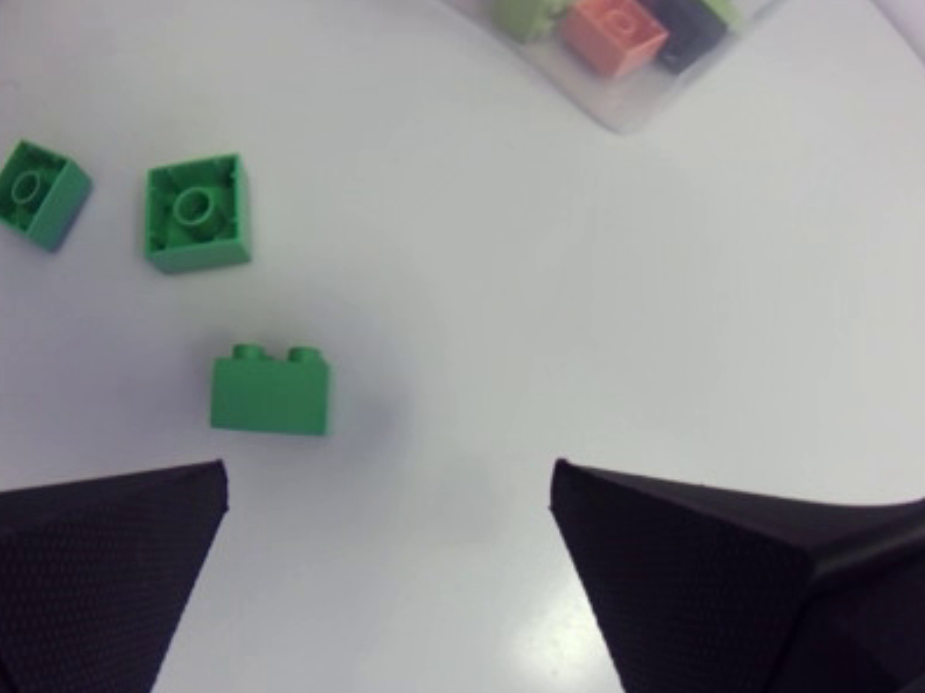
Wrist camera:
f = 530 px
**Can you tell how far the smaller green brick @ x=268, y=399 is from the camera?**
Close to 13.7 cm.

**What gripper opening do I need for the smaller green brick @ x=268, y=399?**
Something like 1.9 cm.

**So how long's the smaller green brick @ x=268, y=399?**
Roughly 3.1 cm.

